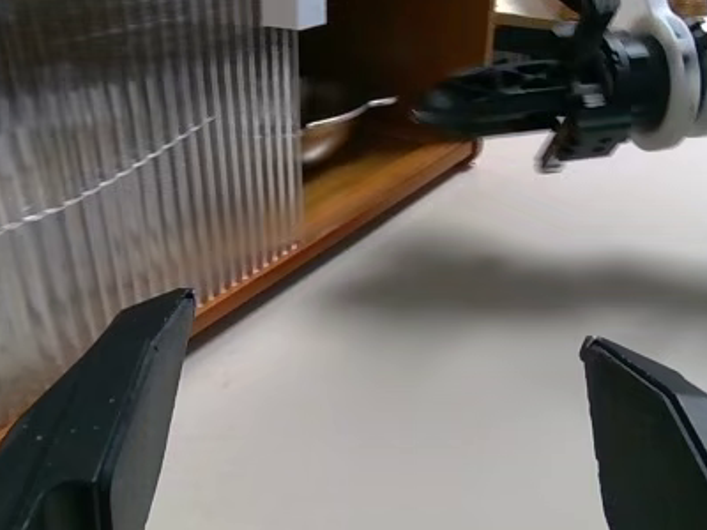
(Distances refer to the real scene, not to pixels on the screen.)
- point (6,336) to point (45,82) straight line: 3.3 inches
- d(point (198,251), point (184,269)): 0.4 inches
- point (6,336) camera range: 8.9 inches
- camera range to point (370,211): 15.7 inches
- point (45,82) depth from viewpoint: 8.6 inches
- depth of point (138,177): 10.0 inches
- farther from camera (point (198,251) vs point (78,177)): point (198,251)
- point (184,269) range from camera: 11.2 inches
